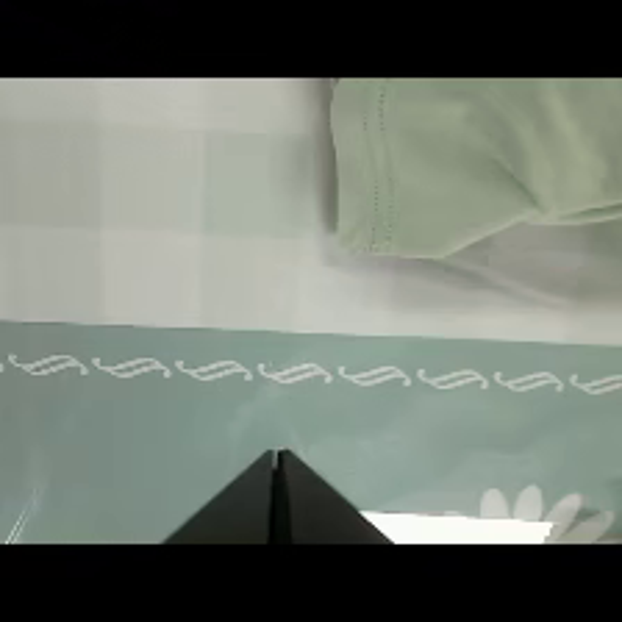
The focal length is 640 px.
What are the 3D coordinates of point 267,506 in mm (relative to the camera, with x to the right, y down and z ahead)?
(-1, 39, 156)

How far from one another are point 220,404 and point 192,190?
0.099m

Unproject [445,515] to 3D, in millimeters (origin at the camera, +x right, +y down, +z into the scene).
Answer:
(91, 88, 331)

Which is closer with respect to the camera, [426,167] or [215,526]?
[215,526]

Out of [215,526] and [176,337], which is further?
[176,337]

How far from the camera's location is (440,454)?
317 mm

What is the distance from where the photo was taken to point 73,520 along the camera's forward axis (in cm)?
31.4

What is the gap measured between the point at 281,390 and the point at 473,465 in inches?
4.21

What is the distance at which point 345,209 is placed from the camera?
0.880ft

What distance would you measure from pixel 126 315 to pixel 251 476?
5.19 inches

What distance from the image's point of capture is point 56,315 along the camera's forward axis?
0.278m

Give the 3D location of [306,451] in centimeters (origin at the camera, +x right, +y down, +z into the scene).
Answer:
(1.8, 5.2, 31.1)

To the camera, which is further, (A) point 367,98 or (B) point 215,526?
(A) point 367,98

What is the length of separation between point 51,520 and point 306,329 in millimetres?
158

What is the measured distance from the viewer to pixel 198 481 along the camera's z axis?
1.025ft

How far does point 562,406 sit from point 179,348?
18.9 cm

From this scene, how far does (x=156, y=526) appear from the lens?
1.049 feet

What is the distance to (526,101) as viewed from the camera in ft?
0.840

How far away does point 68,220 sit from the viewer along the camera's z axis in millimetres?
263

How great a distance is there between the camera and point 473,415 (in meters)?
0.311

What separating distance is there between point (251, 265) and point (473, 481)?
0.527ft
